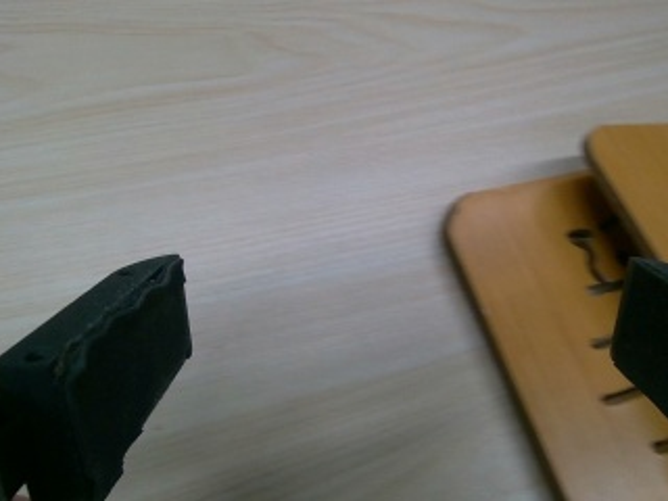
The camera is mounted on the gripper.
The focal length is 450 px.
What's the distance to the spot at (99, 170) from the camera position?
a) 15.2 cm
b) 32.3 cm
a
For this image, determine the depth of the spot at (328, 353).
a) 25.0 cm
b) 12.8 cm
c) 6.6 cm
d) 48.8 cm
b
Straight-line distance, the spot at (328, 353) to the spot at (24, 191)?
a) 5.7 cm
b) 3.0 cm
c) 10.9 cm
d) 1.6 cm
c
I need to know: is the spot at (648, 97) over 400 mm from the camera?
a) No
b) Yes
a
